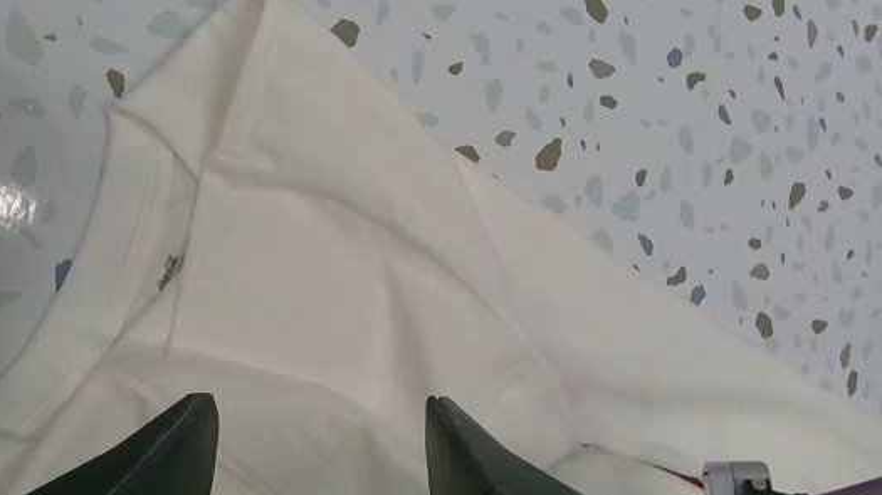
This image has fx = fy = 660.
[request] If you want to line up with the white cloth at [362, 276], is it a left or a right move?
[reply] right
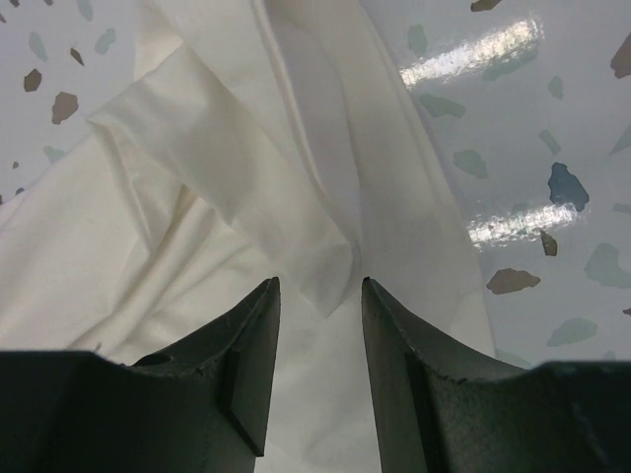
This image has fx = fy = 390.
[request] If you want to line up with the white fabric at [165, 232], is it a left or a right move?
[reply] left
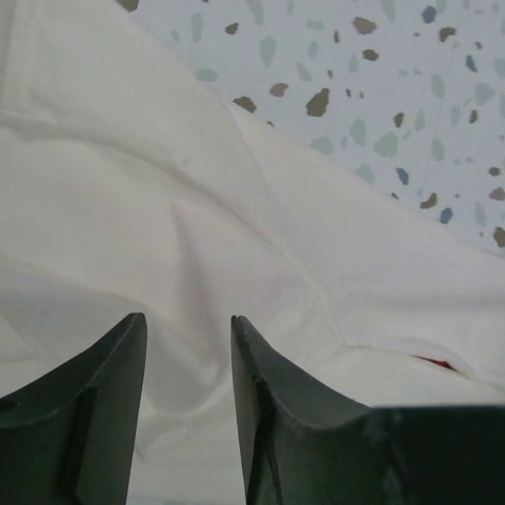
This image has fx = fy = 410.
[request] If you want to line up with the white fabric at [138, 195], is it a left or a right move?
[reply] left
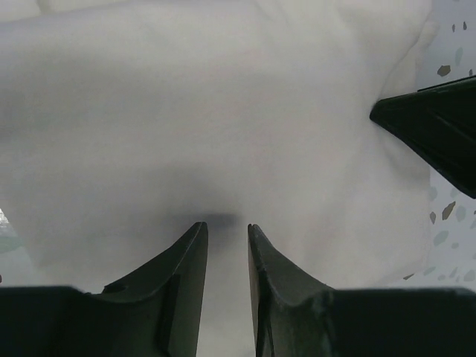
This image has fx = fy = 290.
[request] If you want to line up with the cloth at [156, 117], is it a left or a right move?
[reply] left
